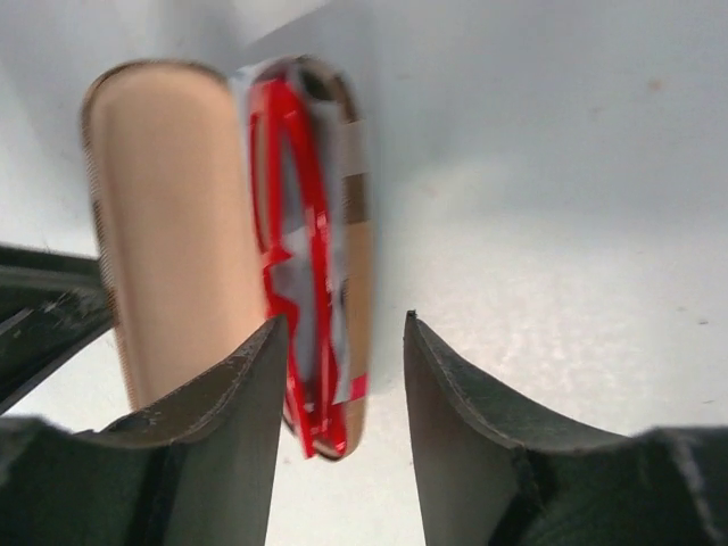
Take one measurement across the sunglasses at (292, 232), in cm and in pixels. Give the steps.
Actual size ≈ 14.0 cm
Edges: (277, 77), (315, 452)
Apparent size = √((315 − 277)² + (452 − 77)²) = 377 px
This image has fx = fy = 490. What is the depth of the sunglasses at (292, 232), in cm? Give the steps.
Depth = focal length × actual size ÷ apparent size = 490 × 14.0 ÷ 377 = 18.2 cm
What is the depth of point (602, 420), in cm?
18.1
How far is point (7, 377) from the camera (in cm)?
17.5
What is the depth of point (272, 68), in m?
0.163
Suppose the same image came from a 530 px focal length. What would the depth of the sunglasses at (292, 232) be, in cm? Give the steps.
Depth = focal length × actual size ÷ apparent size = 530 × 14.0 ÷ 377 = 19.7 cm
